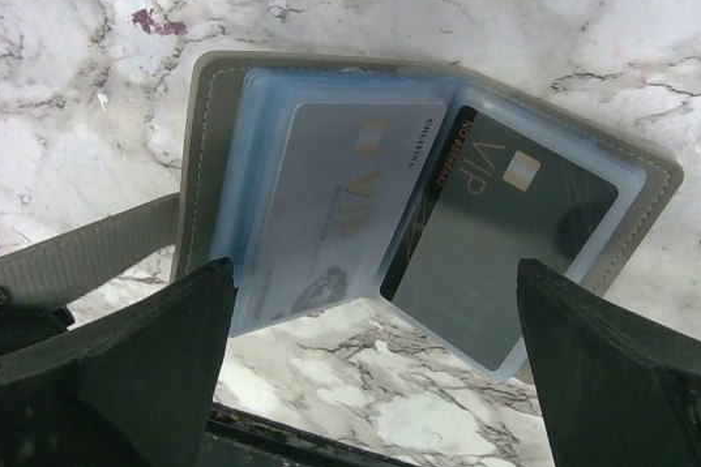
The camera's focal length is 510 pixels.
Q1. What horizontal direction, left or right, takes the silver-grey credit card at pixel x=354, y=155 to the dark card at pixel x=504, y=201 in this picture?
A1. Right.

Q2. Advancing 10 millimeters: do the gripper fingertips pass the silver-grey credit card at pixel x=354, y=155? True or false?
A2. False.

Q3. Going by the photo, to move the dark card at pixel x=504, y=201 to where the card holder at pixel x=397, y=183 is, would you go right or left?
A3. Left.

